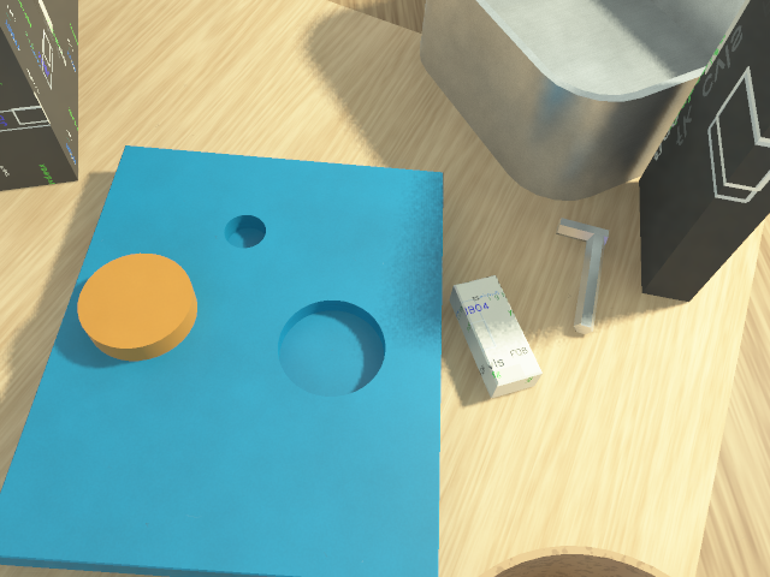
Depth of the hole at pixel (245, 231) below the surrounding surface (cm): 1
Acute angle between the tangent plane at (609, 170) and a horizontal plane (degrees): 90
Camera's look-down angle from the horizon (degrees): 58
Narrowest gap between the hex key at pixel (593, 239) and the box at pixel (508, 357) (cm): 3
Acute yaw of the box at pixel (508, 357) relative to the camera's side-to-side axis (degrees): 72
